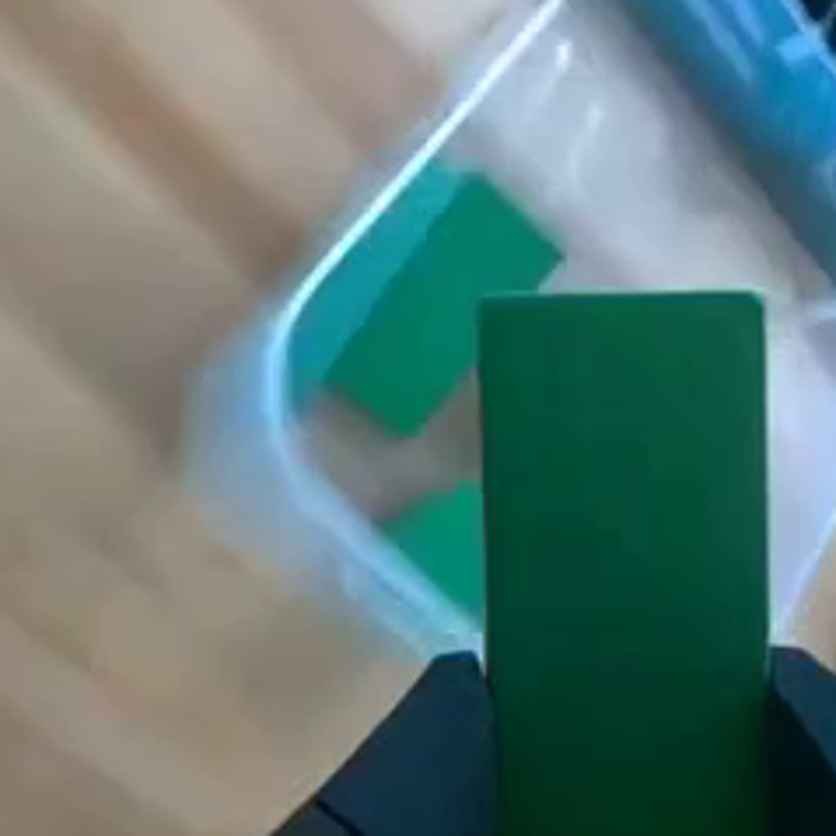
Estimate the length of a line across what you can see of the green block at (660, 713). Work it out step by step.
True size ≈ 2.2 cm
Opposite edges: (497, 717), (759, 712)
Apparent size = sqrt((759 - 497)^2 + (717 - 712)^2) = 262 px
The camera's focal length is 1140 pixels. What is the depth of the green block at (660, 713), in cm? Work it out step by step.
Distance from the camera = focal length * true size / apparent size = 1140 * 2.2 / 262 = 9.6 cm
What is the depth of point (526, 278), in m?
0.28
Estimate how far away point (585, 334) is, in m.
0.09
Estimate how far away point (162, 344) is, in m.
0.25
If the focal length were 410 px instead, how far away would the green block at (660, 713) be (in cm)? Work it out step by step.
Distance from the camera = focal length * true size / apparent size = 410 * 2.2 / 262 = 3.4 cm
